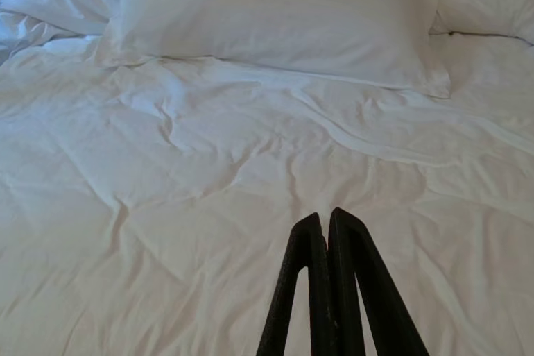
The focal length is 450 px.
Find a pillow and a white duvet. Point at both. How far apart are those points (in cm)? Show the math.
Pillow: at (342, 35), depth ~ 93.4 cm
White duvet: at (67, 222), depth ~ 63.0 cm
Difference across the image ~ 59.2 cm
Depth difference = 93.4 - 63.0 = 30.4 cm
Total distance = sqrt(difference across the image**2 + depth difference**2) = sqrt(59.2**2 + 30.4**2) = 66.5 cm
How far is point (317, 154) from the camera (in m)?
0.747
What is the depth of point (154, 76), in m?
0.983
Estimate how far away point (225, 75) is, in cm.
97.5
